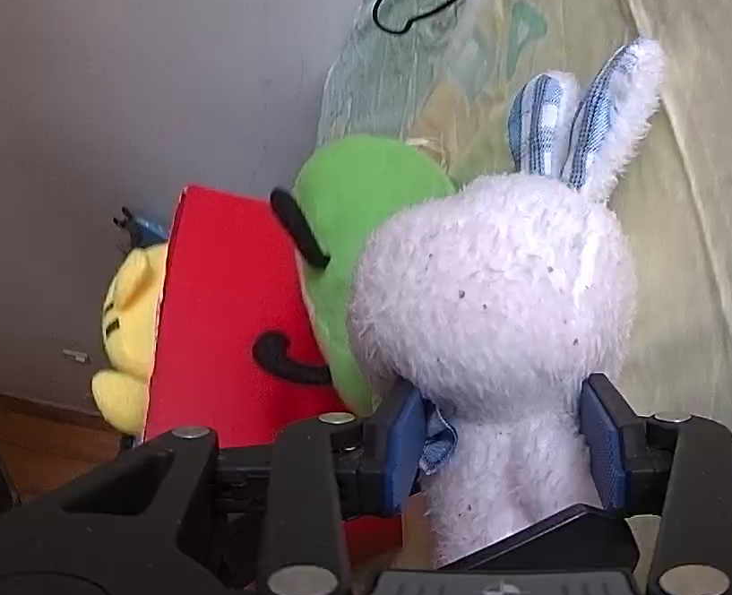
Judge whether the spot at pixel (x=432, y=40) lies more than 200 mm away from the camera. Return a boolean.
True
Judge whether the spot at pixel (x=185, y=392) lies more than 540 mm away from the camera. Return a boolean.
False
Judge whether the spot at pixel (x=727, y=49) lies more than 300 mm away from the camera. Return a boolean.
False
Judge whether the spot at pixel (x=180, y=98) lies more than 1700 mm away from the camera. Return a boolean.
False
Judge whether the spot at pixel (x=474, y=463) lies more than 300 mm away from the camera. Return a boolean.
False
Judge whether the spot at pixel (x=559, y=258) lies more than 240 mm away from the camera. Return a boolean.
False
